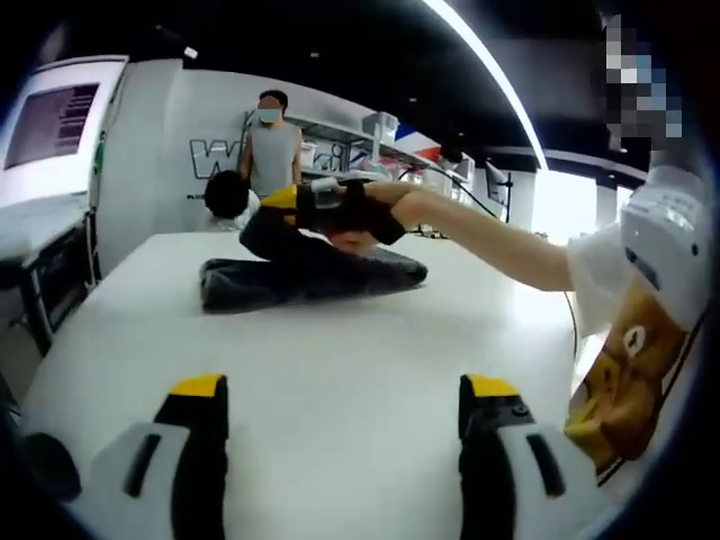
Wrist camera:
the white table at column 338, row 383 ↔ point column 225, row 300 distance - 18.3 centimeters
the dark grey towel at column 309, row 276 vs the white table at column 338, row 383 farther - The dark grey towel
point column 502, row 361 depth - 20.7 centimeters
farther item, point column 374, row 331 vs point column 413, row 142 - Point column 413, row 142
